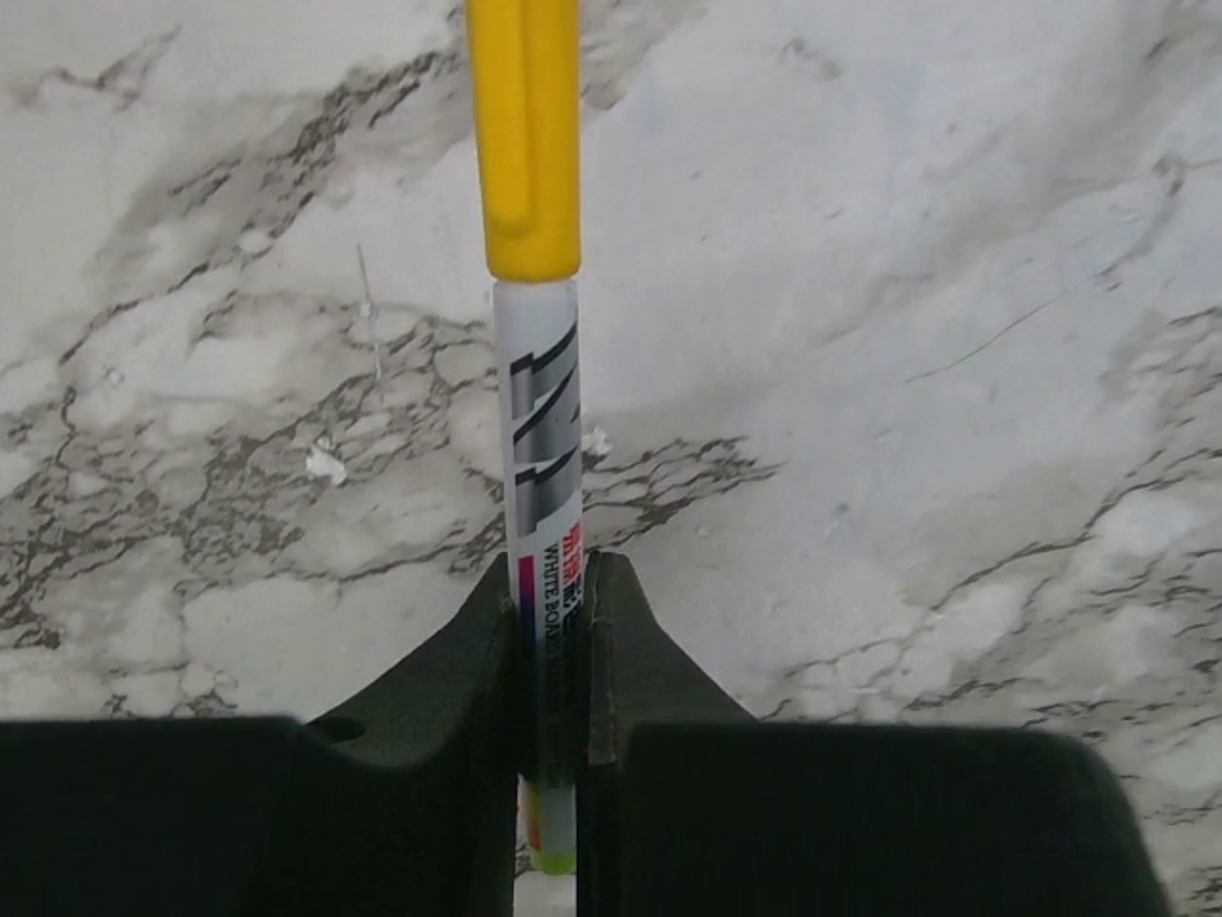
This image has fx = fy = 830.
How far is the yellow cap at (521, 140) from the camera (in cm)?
8.4
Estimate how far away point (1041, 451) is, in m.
0.174
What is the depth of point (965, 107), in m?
0.168
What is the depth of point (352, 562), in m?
0.171
